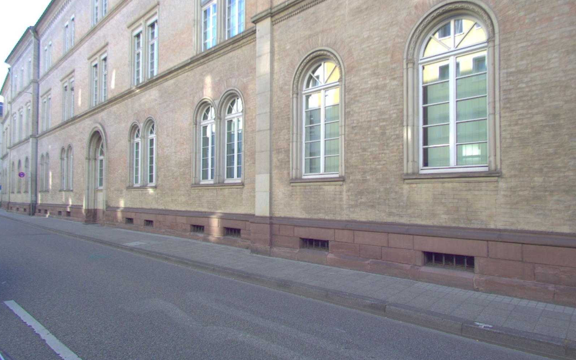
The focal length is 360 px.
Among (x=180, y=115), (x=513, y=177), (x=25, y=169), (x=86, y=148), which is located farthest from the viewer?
(x=25, y=169)

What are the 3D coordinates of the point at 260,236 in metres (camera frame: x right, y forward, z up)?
(-0.68, 8.84, -1.37)

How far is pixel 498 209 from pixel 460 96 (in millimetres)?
2048

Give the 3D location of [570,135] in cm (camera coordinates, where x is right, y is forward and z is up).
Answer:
(385, 487, 58)

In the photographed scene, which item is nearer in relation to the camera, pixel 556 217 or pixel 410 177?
pixel 556 217

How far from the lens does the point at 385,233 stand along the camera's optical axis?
6601mm

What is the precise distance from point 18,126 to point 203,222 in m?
29.7

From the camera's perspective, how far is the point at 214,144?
1111cm

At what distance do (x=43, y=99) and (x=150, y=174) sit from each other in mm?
18166

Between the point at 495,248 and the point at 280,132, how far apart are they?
5.16m

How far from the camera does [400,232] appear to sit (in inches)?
252

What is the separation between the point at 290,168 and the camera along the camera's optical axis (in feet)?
27.5

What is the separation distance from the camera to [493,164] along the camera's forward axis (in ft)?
17.9

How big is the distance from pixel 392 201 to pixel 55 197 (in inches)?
958

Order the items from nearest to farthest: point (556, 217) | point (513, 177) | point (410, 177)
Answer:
point (556, 217), point (513, 177), point (410, 177)

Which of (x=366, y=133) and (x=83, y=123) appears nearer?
(x=366, y=133)

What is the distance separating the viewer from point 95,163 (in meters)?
19.7

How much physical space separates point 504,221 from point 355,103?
11.2ft

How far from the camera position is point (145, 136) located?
586 inches

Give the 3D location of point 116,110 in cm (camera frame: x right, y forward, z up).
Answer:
(-800, 1686, 313)

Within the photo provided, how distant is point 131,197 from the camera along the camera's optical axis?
50.4 feet

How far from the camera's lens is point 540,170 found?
5.06 metres

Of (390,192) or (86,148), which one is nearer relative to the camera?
(390,192)
